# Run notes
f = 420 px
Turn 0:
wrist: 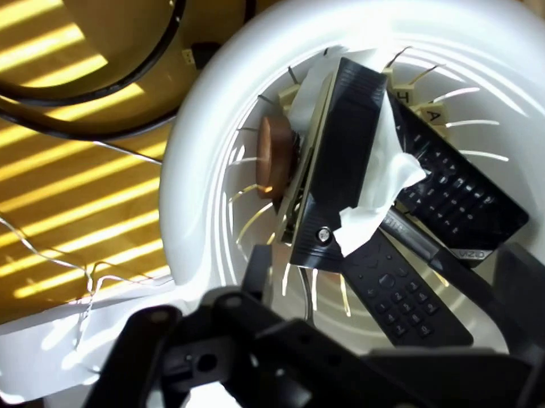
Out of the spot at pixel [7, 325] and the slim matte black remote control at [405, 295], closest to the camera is the slim matte black remote control at [405, 295].
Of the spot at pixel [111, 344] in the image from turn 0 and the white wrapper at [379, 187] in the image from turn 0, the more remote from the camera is the spot at pixel [111, 344] in the image from turn 0.
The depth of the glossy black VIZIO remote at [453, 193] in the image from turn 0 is 11 inches.
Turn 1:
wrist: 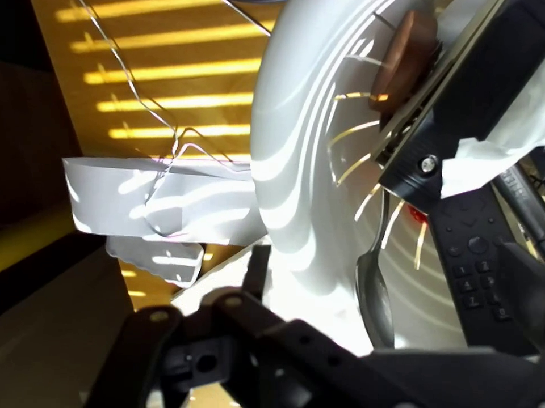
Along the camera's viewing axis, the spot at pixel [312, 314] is 10 inches out.
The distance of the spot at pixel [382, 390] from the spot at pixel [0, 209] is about 74 inches.
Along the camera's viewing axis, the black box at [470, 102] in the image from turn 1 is 8 inches out.
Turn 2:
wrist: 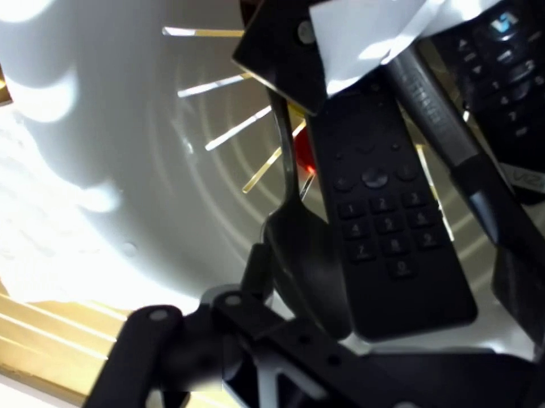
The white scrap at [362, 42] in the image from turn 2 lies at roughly 6 inches from the camera.
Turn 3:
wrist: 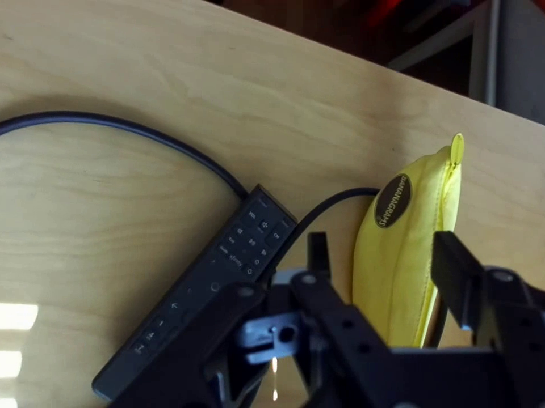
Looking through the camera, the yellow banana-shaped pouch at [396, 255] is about 14 inches away.
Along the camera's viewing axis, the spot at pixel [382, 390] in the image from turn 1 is 3 inches out.
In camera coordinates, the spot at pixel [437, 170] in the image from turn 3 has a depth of 14 inches.
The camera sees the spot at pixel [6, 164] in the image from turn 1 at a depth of 61 inches.
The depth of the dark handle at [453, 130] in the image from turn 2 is 6 inches.
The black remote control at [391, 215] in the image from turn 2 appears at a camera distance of 6 inches.
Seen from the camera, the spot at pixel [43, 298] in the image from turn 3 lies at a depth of 11 inches.
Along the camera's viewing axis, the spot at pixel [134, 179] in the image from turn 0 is 15 inches out.
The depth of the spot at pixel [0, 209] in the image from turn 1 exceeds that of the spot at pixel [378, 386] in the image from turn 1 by 62 inches.
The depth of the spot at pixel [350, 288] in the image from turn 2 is 6 inches.
